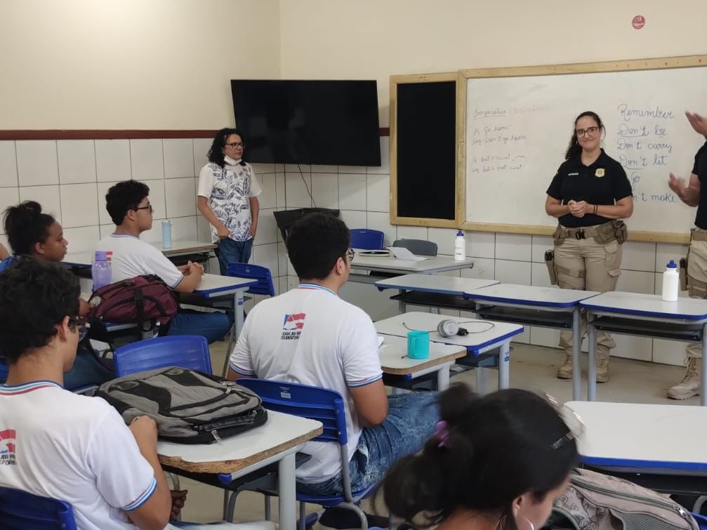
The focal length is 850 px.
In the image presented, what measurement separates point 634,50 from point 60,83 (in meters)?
3.88

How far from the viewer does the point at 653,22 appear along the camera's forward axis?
5.53 m

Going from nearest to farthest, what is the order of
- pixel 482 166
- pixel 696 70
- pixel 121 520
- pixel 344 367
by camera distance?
pixel 121 520 < pixel 344 367 < pixel 696 70 < pixel 482 166

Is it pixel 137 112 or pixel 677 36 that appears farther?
pixel 137 112

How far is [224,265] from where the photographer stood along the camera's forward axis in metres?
6.69

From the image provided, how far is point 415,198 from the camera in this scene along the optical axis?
6860 millimetres

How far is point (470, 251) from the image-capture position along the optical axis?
6642mm

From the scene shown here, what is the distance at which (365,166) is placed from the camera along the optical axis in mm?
7033

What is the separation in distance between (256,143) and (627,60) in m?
3.01

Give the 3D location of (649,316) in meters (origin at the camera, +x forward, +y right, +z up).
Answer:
(3.91, 1.36, -0.24)

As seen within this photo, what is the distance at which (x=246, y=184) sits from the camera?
6.66m

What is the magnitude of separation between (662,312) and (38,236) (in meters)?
3.04

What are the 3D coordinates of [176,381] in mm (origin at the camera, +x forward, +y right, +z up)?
(2357, -487, -321)

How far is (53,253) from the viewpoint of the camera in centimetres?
439

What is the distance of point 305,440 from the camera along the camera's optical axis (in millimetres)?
2270

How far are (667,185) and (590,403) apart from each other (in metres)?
3.38

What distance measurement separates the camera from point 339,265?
9.24 ft

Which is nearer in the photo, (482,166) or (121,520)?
(121,520)

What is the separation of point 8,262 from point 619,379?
3668 millimetres

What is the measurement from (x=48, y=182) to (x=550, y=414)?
510 centimetres

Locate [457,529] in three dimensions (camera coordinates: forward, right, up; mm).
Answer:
(1340, 164, -417)

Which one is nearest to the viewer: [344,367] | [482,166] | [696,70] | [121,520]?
[121,520]
